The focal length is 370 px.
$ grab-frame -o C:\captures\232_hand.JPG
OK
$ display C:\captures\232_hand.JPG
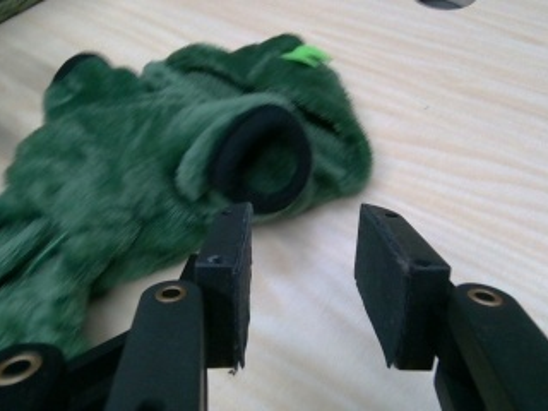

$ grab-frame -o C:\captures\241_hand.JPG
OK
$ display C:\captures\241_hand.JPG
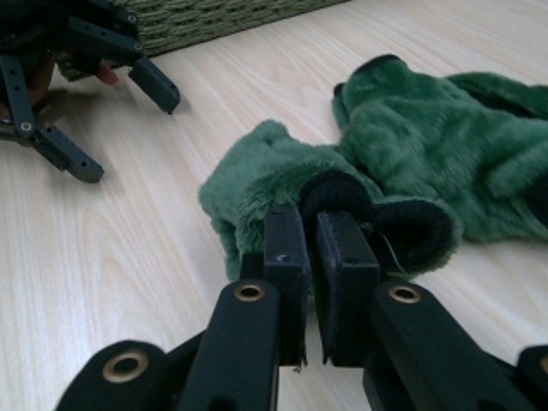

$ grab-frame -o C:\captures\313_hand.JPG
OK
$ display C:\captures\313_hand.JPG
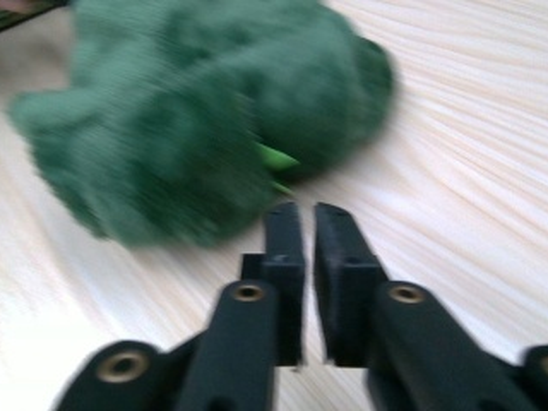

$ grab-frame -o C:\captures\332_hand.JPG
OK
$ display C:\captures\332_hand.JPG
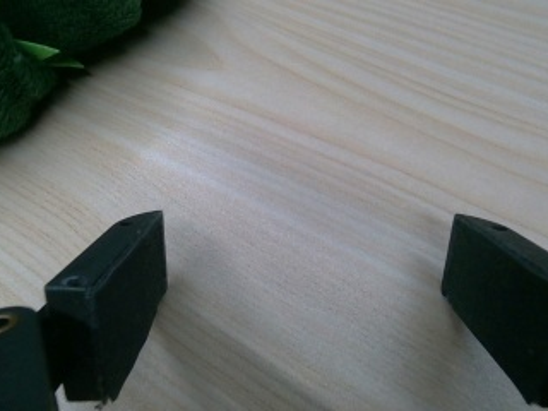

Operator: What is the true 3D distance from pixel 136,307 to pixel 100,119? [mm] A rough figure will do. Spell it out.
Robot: eighty-six millimetres
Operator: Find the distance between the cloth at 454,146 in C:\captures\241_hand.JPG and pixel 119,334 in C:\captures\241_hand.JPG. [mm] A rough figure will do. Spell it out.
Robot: one hundred ninety millimetres
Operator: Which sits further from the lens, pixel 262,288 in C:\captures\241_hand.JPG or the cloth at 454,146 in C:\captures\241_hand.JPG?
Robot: the cloth at 454,146 in C:\captures\241_hand.JPG
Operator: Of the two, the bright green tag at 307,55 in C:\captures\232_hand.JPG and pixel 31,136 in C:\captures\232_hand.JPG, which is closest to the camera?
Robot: pixel 31,136 in C:\captures\232_hand.JPG
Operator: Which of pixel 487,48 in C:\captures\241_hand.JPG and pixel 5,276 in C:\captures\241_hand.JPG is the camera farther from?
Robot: pixel 487,48 in C:\captures\241_hand.JPG
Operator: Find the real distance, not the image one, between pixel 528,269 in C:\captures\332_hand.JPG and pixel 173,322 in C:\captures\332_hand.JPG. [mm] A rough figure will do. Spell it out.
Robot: eighty-one millimetres
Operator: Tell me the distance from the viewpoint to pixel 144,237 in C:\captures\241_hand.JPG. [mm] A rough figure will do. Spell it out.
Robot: two hundred sixteen millimetres
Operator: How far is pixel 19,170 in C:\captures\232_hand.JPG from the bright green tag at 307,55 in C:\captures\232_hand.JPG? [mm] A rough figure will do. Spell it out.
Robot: one hundred fifty-four millimetres
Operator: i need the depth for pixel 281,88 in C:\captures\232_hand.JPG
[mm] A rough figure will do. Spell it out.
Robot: one hundred eighty-five millimetres
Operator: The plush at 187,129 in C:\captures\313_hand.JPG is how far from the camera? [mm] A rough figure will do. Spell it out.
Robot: one hundred twenty-five millimetres
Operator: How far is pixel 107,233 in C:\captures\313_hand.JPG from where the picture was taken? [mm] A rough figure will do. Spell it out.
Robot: one hundred forty-six millimetres
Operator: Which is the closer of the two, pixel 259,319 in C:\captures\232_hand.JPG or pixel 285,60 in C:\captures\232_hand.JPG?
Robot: pixel 259,319 in C:\captures\232_hand.JPG
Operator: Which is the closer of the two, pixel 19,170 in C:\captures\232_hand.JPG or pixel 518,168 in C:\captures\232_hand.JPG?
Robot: pixel 19,170 in C:\captures\232_hand.JPG
